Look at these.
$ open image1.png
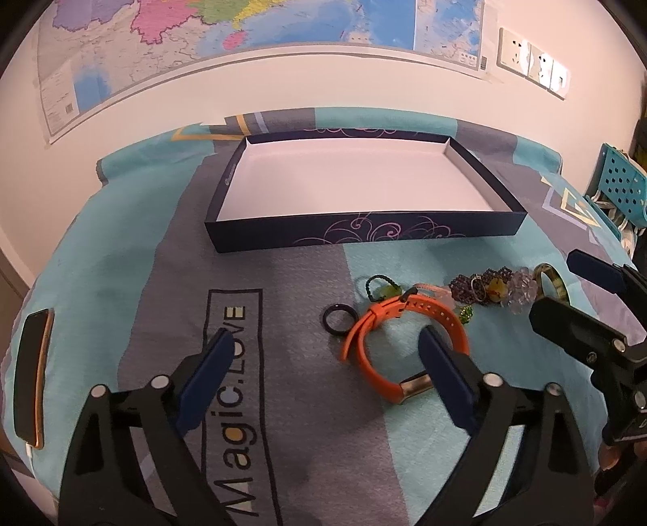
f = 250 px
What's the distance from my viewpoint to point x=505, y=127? About 35.9 centimeters
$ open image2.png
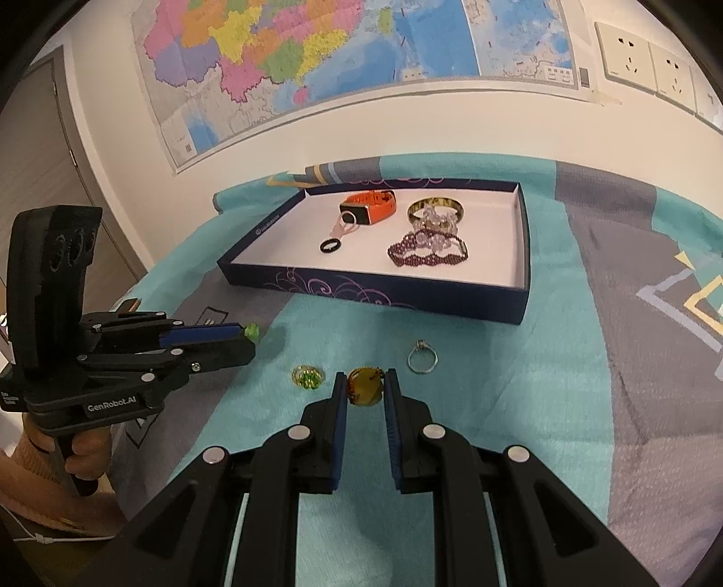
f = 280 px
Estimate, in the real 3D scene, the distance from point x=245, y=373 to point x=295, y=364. About 4.3 centimeters
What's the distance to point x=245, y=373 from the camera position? About 19.3 centimeters
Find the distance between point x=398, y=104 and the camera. About 30.9 centimeters
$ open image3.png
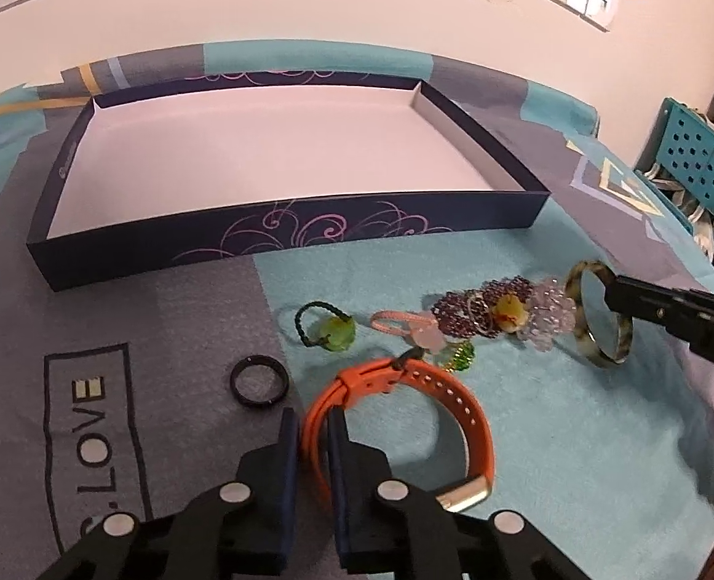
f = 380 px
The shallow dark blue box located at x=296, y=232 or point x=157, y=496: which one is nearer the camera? Point x=157, y=496
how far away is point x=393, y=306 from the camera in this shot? About 17.3 centimeters
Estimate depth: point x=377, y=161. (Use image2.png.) About 37.4 centimeters
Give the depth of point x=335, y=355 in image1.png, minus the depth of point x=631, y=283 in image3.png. -3.9 centimeters
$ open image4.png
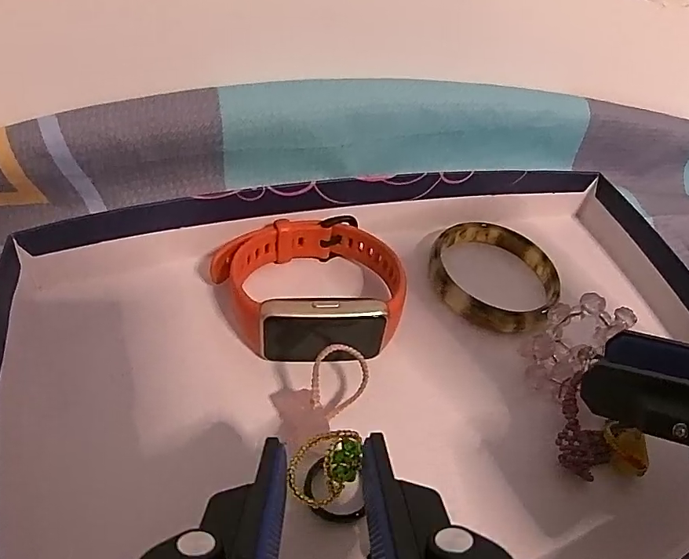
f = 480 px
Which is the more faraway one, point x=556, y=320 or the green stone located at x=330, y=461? Point x=556, y=320
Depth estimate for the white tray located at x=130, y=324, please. About 16.9 centimeters
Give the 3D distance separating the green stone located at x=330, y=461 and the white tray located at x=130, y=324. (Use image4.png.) About 9.5 centimeters
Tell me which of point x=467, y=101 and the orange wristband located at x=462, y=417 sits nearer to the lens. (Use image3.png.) The orange wristband located at x=462, y=417
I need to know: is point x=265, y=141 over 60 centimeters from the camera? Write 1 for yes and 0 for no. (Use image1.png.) 0
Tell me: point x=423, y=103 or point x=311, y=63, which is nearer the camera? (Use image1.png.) Point x=311, y=63
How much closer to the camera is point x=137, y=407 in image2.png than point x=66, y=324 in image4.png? 7.5 centimeters
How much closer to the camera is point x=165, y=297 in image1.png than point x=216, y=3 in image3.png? 10.9 centimeters
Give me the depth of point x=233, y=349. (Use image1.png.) About 10.1 centimeters
